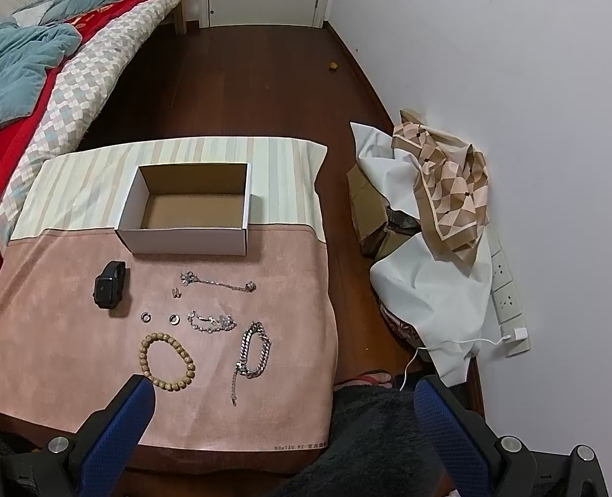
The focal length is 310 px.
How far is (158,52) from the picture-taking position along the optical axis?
1601mm

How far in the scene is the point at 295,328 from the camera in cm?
40.4

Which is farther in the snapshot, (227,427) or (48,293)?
(48,293)

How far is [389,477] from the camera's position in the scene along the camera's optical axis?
0.235 meters

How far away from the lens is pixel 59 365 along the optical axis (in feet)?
1.035

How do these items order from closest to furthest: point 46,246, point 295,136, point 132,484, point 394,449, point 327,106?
1. point 394,449
2. point 46,246
3. point 132,484
4. point 295,136
5. point 327,106

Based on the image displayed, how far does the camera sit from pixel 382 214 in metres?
0.852

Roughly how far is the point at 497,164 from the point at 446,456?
849mm

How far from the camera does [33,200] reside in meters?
0.439

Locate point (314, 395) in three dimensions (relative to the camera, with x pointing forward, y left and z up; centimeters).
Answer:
(36.3, -1.3, -18.6)

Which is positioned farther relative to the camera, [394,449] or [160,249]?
[160,249]

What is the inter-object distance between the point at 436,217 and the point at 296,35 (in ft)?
6.130

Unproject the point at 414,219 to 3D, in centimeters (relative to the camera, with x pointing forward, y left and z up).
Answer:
(86.6, -31.7, 8.9)

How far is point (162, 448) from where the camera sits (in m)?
0.295

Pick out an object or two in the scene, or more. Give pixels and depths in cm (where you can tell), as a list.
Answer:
- bead bracelet [167, 361]
- box [187, 244]: 41.1 cm

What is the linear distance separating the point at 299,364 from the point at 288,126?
3.744 feet

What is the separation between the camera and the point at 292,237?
1.551ft

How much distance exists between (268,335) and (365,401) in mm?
157
